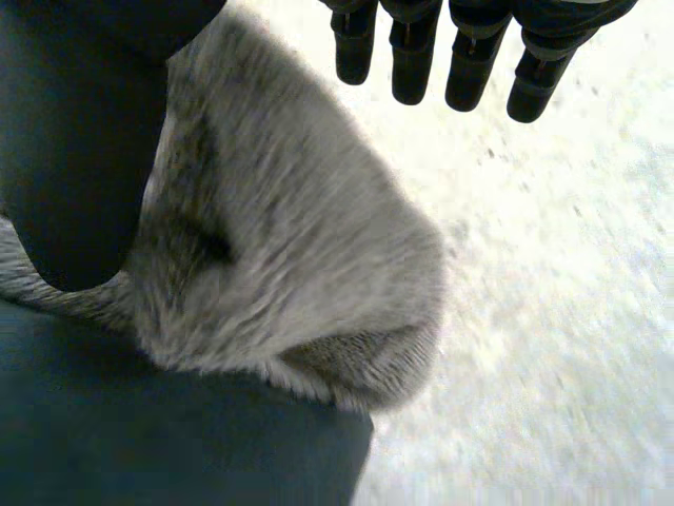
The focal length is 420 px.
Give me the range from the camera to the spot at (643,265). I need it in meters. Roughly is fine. 0.54
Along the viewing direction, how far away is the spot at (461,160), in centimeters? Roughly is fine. 55
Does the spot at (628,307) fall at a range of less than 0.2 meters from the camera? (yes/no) no
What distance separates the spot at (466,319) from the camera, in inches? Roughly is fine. 22
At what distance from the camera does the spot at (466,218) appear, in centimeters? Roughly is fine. 55
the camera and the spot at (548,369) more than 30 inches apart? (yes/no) no
